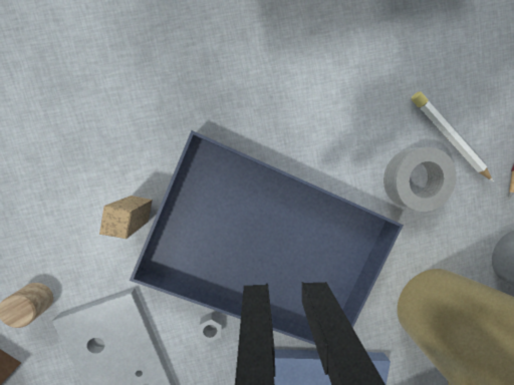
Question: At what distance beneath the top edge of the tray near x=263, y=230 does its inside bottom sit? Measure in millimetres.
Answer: 21

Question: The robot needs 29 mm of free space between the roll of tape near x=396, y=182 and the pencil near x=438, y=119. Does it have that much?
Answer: nope

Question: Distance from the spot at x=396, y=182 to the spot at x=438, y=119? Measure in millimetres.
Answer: 69

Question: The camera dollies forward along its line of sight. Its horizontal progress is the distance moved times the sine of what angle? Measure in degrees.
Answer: 9

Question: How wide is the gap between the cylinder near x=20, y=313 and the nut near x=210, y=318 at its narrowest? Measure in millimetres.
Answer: 124

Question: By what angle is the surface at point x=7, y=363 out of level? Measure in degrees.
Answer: 90

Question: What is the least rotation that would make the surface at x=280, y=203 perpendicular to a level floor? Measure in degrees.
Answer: 90

